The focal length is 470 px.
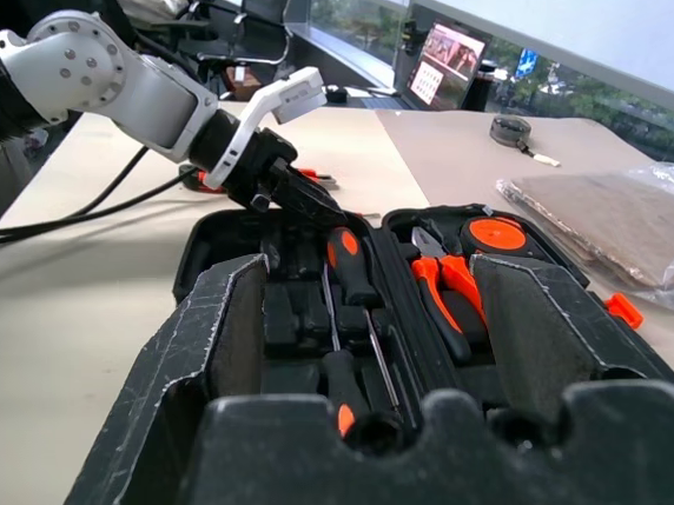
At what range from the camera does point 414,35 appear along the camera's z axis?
1203mm

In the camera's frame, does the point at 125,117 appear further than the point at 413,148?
No

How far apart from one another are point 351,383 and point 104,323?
16.9 cm

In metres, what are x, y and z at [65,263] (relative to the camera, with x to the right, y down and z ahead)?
(-0.202, 0.008, 0.345)

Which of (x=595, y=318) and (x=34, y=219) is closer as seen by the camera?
(x=595, y=318)

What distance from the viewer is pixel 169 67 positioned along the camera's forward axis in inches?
12.20

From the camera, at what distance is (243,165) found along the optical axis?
1.098 feet

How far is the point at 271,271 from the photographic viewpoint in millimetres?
329

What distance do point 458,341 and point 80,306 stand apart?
9.76 inches

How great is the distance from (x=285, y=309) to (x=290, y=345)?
0.104 ft

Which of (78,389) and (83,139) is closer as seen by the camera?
(78,389)

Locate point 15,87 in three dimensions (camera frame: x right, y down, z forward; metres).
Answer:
(-0.191, -0.098, 0.276)

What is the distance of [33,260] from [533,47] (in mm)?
1019

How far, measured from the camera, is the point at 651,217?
42.7 cm

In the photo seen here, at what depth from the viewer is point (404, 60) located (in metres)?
1.237

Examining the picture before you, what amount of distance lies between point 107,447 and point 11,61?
0.962 feet

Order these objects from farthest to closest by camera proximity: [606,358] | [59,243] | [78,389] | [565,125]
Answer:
[565,125] → [59,243] → [78,389] → [606,358]

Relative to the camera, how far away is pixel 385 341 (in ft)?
0.925

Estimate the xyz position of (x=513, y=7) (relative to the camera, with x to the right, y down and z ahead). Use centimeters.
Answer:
(40.2, -55.9, 105.0)

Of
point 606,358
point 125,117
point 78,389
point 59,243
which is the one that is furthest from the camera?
point 59,243

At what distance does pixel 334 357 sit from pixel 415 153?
380 millimetres

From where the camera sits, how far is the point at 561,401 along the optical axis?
64 millimetres

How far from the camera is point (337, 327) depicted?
285mm
